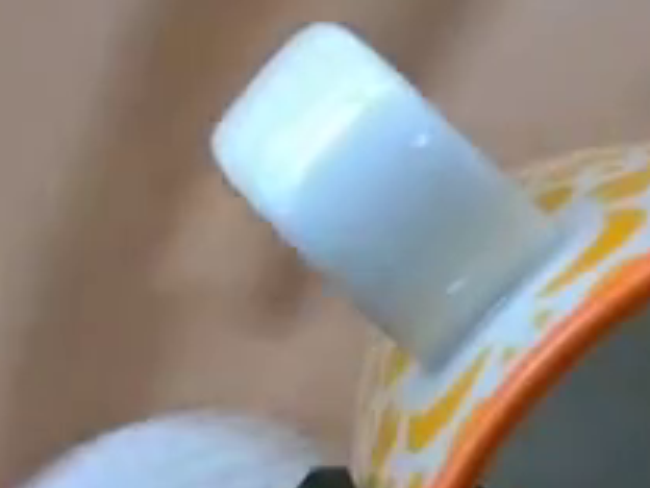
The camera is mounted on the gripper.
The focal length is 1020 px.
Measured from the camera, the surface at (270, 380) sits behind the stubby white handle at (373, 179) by 0.208 m.
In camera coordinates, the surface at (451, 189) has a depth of 0.087 m.
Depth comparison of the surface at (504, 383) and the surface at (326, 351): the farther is the surface at (326, 351).
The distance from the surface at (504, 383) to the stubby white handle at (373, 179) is 0.021 m.
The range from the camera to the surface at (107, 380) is 0.300 m.
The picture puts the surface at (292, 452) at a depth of 0.280 m.
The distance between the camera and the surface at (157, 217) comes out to 0.295 m.
